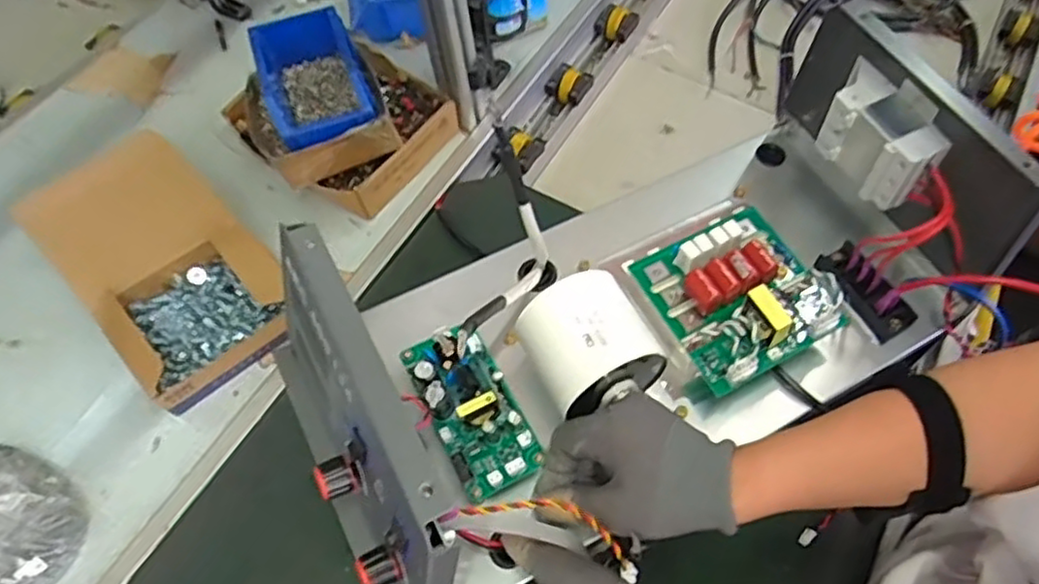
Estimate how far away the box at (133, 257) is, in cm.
71.7
